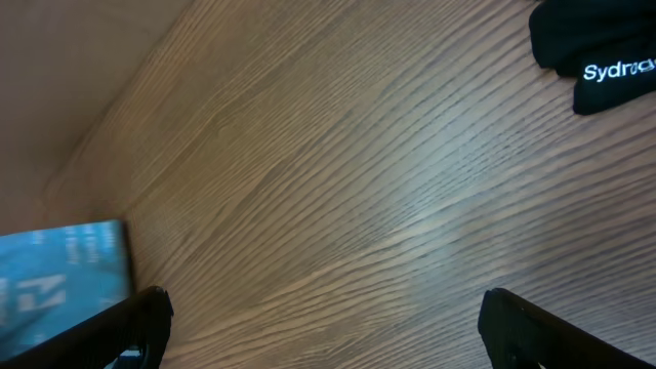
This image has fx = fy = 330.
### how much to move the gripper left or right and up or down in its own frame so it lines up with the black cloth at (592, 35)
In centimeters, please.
To line the gripper up with the black cloth at (592, 35) in its own frame, it should move 16.6 centimeters to the right and 7.0 centimeters up.

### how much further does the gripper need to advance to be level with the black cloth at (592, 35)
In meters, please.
Measured along the approach axis, the fingertips are short of the black cloth at (592, 35) by 0.155 meters.

